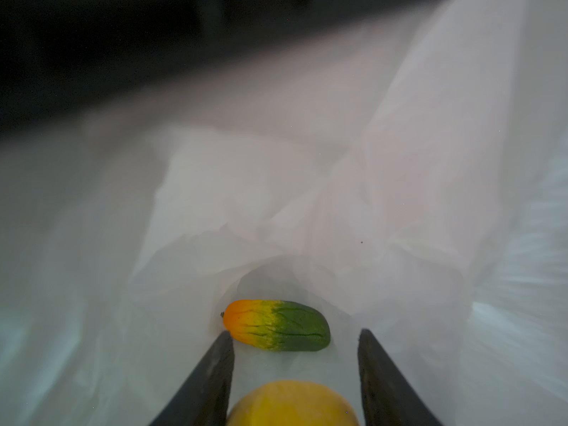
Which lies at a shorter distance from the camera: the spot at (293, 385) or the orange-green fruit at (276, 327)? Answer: Should be the spot at (293, 385).
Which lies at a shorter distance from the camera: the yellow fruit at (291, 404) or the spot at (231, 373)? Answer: Should be the yellow fruit at (291, 404).
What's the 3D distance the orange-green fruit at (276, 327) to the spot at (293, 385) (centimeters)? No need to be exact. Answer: About 19 cm.
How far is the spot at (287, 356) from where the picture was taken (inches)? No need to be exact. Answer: Somewhere near 12 in.
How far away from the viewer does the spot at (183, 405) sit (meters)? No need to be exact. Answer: I'd estimate 0.06 m.
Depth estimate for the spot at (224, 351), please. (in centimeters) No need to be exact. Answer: It's 9 cm away.
